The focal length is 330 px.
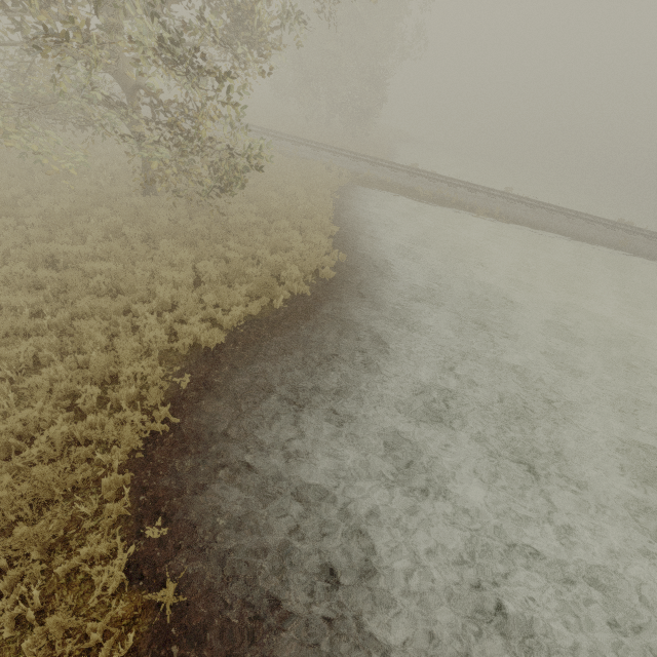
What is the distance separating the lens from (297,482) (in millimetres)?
5711

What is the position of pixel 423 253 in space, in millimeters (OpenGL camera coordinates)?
(4304, 3420, -14891)

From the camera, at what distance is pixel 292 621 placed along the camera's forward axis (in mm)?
4297

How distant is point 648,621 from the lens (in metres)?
5.32

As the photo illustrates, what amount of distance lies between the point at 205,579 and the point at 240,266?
7435 millimetres

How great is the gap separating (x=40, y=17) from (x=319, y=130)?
28.8 metres

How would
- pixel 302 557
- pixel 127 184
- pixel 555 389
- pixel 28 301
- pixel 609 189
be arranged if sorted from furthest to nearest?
pixel 609 189 > pixel 127 184 > pixel 555 389 > pixel 28 301 > pixel 302 557

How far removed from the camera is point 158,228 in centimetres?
1098

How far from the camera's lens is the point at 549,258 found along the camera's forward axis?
19.0 meters

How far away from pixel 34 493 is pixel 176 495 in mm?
1755

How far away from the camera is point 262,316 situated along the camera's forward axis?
8828 mm

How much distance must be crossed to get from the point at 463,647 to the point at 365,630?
55.1 inches

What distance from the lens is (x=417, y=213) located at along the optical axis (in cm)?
1947

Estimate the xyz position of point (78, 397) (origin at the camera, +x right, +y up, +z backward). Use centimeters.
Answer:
(-455, -126, -598)

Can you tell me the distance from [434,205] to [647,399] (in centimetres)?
1532

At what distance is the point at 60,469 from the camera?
4926 mm

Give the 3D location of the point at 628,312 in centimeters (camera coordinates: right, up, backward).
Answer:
(1398, 74, -1529)

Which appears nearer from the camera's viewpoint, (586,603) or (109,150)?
(586,603)

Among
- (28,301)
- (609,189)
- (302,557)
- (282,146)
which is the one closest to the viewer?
(302,557)

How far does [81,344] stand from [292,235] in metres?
7.55

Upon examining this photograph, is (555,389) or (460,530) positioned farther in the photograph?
(555,389)

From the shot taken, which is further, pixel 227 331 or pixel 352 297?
pixel 352 297
